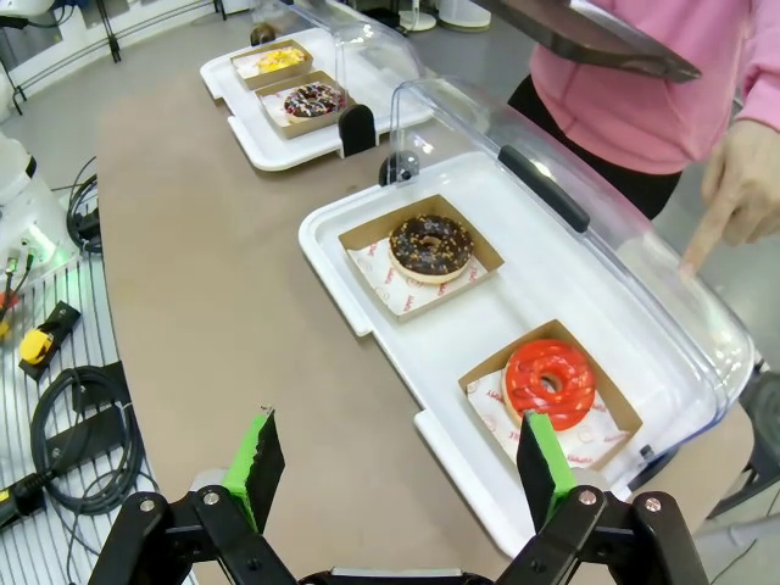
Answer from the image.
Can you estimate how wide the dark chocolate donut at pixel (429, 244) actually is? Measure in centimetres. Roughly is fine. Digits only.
9
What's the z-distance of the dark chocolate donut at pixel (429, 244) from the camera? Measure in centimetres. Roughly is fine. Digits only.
50
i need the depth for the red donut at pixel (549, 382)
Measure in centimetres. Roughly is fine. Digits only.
42
